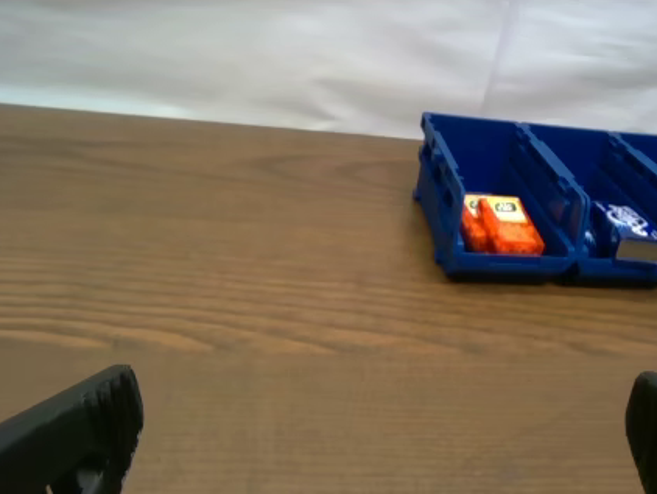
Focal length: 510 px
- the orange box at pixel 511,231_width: 1.6 inches.
